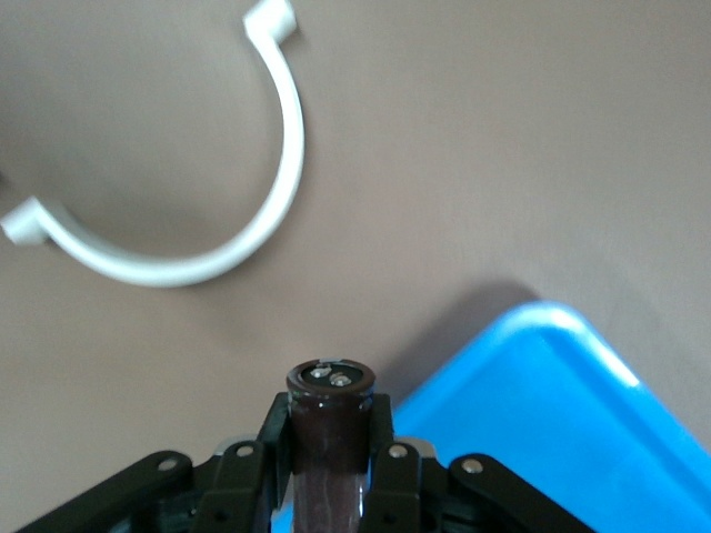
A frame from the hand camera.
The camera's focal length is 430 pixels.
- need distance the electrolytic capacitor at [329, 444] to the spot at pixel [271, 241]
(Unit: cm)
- 15 cm.
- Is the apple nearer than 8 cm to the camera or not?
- Not in view.
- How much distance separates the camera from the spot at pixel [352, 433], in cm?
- 14 cm.
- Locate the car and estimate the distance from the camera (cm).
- No car visible.
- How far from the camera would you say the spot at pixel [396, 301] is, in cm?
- 27 cm.
